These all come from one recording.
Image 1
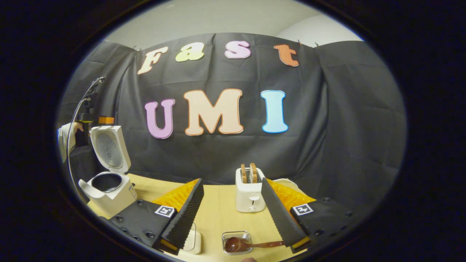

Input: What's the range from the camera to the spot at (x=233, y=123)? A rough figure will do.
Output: 0.72m
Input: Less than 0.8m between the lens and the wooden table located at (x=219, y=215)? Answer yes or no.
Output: yes
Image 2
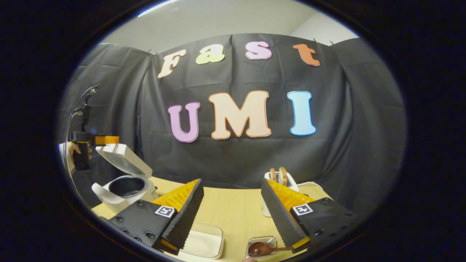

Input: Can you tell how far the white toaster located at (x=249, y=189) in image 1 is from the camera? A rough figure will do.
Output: 0.38m
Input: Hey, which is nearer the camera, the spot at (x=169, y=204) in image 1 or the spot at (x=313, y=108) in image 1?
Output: the spot at (x=169, y=204) in image 1
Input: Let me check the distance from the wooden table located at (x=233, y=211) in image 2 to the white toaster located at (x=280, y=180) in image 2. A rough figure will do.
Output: 0.27m
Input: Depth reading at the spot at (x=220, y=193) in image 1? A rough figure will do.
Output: 0.57m
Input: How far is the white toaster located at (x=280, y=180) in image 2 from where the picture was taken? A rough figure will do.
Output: 0.44m
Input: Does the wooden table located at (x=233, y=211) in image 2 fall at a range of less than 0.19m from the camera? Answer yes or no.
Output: no
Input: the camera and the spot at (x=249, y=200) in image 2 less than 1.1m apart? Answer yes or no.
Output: yes
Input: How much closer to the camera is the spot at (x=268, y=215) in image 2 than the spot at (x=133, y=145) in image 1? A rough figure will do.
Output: 0.33m
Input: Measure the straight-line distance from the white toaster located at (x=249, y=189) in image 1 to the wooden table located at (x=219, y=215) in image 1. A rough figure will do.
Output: 0.21m
